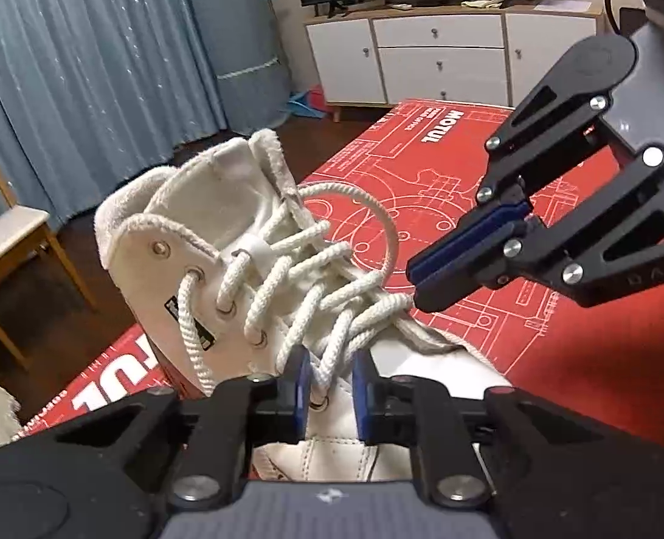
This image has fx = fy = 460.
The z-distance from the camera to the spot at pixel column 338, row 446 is 167 millimetres.
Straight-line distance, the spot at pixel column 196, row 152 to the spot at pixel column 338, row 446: 2634 millimetres.
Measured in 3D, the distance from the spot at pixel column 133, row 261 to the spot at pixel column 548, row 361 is 222 millimetres.
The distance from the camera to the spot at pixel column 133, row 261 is 174 millimetres.
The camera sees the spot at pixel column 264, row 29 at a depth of 2306 millimetres.
